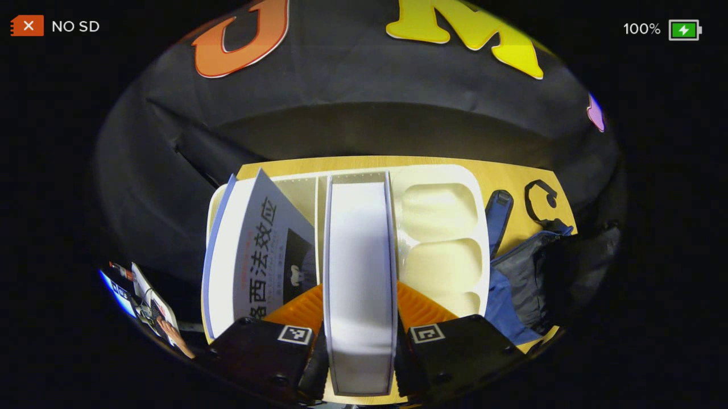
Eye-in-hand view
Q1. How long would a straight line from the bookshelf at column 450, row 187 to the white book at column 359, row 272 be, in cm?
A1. 14.5 cm

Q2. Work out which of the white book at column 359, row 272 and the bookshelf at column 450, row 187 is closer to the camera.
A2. The white book

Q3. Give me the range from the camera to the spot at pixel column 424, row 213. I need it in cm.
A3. 19.2 cm

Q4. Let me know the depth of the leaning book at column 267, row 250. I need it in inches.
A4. 4.8 in

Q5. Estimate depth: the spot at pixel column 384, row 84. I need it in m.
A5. 0.242 m

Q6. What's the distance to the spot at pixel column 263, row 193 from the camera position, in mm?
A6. 126 mm

